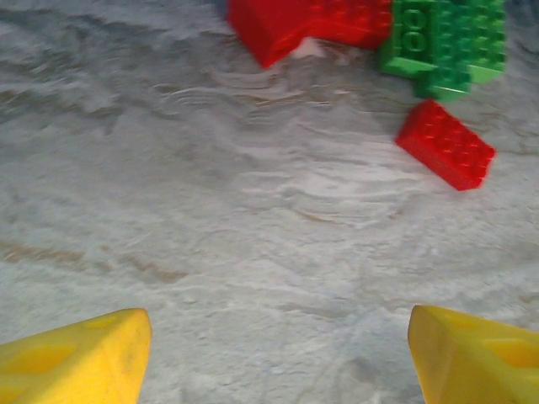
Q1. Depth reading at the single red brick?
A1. Approximately 21.4 centimetres

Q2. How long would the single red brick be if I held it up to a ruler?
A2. Approximately 6.7 centimetres

